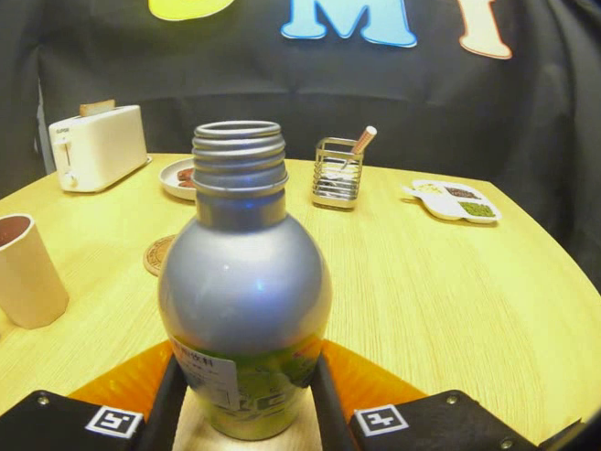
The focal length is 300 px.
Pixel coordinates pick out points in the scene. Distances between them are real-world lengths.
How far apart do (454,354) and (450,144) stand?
0.579 meters

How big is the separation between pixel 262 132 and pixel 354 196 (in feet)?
1.122

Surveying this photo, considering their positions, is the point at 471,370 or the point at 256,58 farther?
the point at 256,58

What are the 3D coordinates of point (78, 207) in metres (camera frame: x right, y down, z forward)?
(-0.369, -0.036, 0.401)

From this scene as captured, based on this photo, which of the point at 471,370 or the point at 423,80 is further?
the point at 423,80

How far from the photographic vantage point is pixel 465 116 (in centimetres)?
57.4

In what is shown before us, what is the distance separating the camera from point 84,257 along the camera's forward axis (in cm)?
27.9

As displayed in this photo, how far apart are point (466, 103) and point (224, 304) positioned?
0.718 m

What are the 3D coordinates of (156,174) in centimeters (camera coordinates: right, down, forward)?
(-28.8, -12.1, 54.9)

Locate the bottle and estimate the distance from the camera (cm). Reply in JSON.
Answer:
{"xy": [245, 294], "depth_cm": 7.8}

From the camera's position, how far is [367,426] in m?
0.066

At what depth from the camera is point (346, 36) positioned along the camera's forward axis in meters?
0.523

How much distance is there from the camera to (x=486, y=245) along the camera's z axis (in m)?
0.345

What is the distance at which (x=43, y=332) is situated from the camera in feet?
0.565

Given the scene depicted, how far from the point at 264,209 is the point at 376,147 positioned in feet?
2.070

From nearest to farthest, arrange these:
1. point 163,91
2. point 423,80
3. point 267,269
point 267,269 < point 423,80 < point 163,91

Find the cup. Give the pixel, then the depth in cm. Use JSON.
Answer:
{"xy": [16, 271], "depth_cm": 14.5}

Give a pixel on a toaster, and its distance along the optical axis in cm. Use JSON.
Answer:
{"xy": [97, 147], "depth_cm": 43.0}

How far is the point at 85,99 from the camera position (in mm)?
673

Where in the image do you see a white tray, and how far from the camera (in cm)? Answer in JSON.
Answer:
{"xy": [453, 202], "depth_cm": 43.5}

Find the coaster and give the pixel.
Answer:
(157, 255)

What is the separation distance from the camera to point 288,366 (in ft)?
0.306

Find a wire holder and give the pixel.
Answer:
(338, 173)
